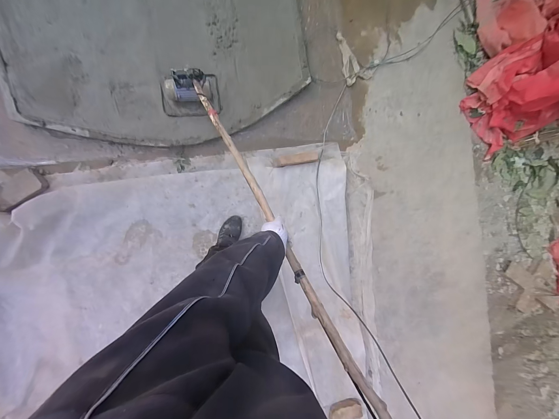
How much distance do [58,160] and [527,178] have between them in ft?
8.551

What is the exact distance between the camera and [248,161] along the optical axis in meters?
1.269

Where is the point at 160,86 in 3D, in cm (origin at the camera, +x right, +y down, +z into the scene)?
(-55.0, -56.7, 110.0)

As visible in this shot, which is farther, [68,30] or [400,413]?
[400,413]

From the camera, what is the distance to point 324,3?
1.188 m

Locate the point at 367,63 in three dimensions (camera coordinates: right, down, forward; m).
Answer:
(0.470, -0.782, 1.272)

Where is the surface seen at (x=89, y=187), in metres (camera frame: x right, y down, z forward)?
(-0.891, -0.101, 1.118)

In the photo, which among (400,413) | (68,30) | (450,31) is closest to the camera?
(68,30)

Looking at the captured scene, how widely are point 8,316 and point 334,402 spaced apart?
1729 millimetres

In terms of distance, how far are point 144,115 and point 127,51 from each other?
0.879 feet

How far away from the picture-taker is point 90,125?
3.546 feet

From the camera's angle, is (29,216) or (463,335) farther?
(463,335)

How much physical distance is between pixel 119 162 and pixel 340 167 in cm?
113.6

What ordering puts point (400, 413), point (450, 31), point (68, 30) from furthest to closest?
point (400, 413) > point (450, 31) > point (68, 30)

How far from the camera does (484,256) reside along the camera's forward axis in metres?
1.530

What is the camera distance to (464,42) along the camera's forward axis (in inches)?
50.65

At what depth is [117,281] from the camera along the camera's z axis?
120.7 centimetres

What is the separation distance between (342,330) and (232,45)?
1582mm

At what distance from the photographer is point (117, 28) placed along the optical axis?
1.018 m

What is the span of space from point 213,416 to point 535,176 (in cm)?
214.1

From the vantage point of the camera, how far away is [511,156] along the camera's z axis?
1.455 metres

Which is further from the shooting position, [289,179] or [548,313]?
[548,313]

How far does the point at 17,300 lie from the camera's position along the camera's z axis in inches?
44.16
